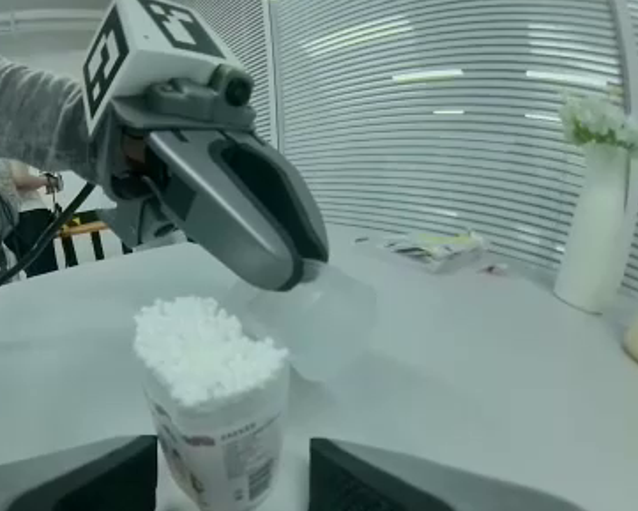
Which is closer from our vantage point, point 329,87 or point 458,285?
point 458,285

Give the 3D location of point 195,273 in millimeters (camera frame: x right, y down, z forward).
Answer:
(-194, 24, 393)

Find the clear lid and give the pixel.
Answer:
[322,322]

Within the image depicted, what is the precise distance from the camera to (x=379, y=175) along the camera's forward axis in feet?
2.923

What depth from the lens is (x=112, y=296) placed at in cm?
28.8

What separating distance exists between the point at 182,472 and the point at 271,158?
0.593ft

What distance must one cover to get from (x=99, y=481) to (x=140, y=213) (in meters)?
0.159

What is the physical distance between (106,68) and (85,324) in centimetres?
25.5

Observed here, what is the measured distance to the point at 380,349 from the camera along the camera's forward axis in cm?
22.2

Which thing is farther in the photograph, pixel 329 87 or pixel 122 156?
pixel 329 87

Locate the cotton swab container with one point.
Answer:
[214, 398]

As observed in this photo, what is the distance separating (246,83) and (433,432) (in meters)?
0.238

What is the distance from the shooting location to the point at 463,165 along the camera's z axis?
741 millimetres

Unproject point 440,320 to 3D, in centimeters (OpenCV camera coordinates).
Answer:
(13.1, 6.4, 28.4)

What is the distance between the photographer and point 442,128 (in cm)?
75.1

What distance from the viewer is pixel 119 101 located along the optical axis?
0.110 meters

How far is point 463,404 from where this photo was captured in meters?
0.163

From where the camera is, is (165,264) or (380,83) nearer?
(165,264)

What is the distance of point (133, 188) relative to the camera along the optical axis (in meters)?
0.141
